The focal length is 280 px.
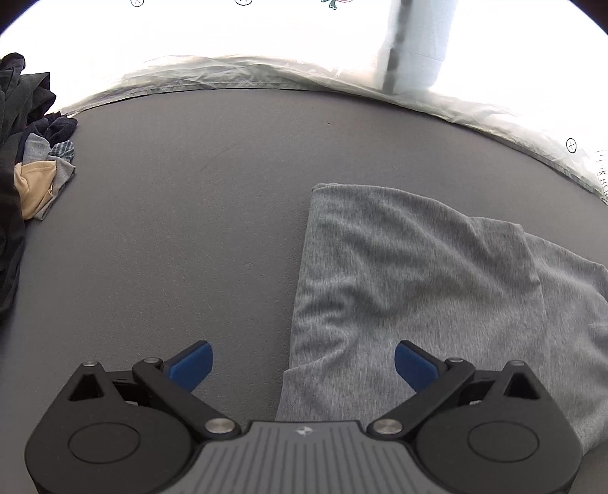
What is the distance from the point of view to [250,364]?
192 millimetres

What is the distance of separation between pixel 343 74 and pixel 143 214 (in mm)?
337

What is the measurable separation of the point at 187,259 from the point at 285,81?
31.5 centimetres

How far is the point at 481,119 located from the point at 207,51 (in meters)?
0.45

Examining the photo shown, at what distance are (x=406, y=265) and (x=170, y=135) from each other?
12.78 inches

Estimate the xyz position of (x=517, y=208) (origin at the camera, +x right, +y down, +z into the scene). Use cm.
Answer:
(26.9, -8.4, 27.4)

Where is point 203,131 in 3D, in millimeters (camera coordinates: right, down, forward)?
(-125, -181, 311)

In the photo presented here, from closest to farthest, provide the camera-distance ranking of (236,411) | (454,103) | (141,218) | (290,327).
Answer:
(236,411) → (290,327) → (141,218) → (454,103)

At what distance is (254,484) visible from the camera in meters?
0.04

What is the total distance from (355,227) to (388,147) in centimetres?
15.0

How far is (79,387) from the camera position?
69 mm

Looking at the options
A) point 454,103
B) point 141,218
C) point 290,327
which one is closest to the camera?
point 290,327

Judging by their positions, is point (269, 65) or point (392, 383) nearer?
point (392, 383)

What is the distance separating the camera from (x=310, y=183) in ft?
0.89

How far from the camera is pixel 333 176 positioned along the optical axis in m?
0.28

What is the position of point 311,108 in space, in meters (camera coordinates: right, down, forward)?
(0.012, -0.226, 0.337)

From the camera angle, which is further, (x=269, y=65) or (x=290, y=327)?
(x=269, y=65)

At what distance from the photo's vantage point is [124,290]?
0.703ft

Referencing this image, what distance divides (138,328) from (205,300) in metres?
0.06

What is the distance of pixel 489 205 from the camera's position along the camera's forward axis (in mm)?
270

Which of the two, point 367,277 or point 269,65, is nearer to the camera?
point 367,277

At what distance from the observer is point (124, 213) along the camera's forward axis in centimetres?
25.2

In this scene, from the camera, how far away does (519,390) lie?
7.1 cm
